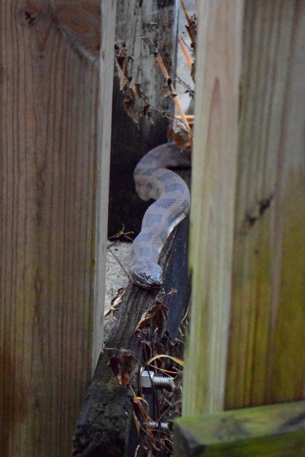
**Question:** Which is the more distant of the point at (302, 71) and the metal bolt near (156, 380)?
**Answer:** metal bolt near (156, 380)

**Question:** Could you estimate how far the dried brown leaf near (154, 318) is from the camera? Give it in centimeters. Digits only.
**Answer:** 92.7

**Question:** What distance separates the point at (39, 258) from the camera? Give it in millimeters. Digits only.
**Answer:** 752

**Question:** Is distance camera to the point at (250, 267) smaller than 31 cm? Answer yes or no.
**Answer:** No

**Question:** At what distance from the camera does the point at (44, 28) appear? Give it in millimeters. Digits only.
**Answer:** 728

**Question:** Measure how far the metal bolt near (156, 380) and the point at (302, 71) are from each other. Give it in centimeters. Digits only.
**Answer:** 38.3

